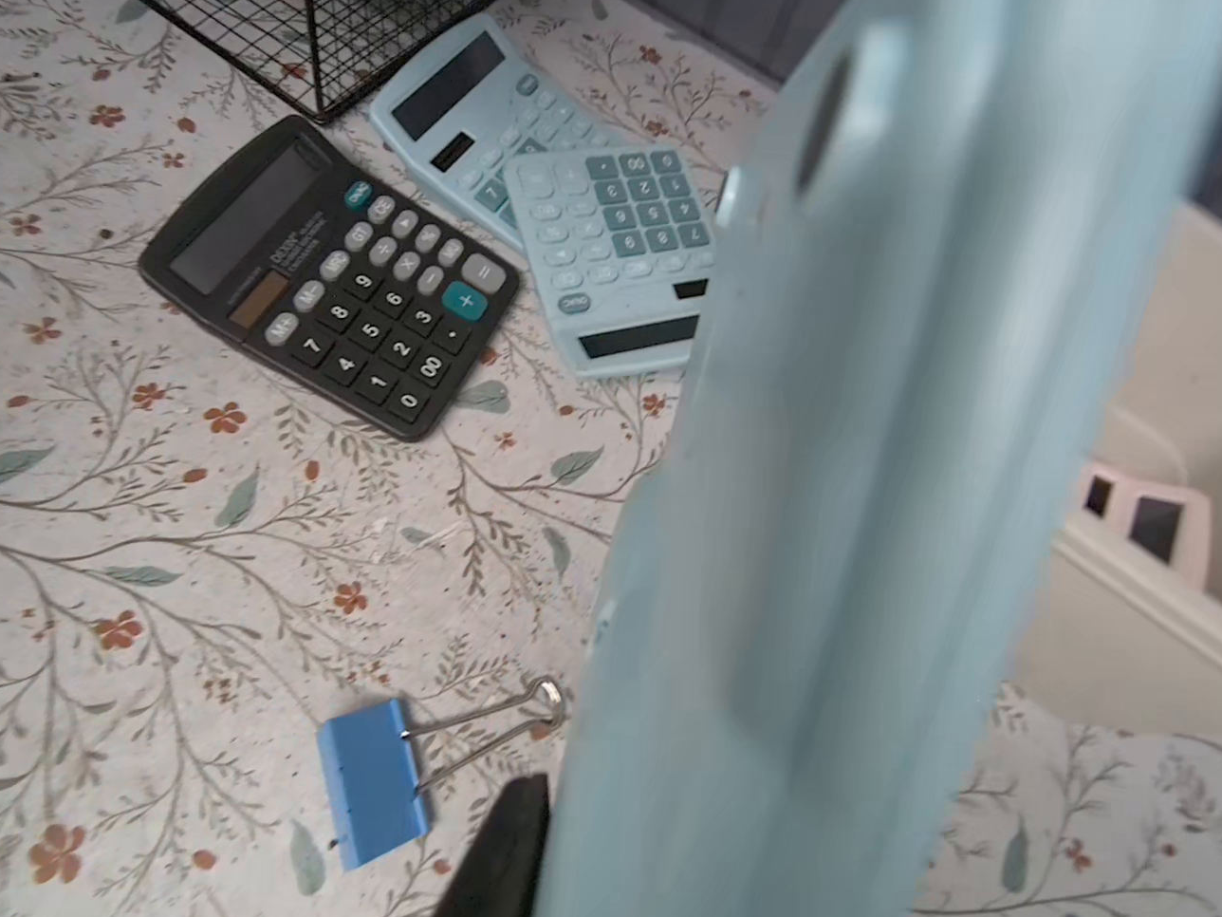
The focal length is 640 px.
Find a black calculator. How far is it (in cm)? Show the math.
Position in the image: (306, 263)
Edge pixels: (269, 365), (393, 191)
Apparent size = sqrt((393 - 269)**2 + (365 - 191)**2) = 214 px
Actual size ~ 11.4 cm
Distance = focal length * actual size / apparent size = 640 * 11.4 / 214 = 34.1 cm
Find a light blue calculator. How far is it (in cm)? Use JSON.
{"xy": [465, 109], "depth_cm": 38.7}
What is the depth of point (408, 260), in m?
0.345
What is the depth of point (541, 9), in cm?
49.0
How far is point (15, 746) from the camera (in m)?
0.240
